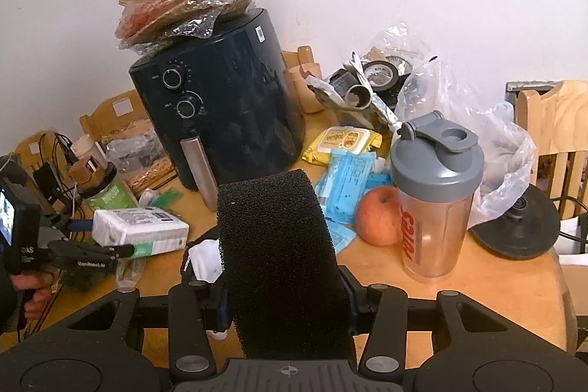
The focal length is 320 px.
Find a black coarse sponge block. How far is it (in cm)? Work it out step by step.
Location: (281, 265)
Endpoints: (226, 284), (336, 261)
Span in the image = √((336 - 226)² + (284 - 261)²) = 112 px
Physical span ≈ 4.2 cm
Depth = focal length × physical span / span in the image = 320 × 4.2 / 112 = 12.0 cm
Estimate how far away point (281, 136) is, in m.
0.537
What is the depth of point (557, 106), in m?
0.340
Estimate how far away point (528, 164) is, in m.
0.304
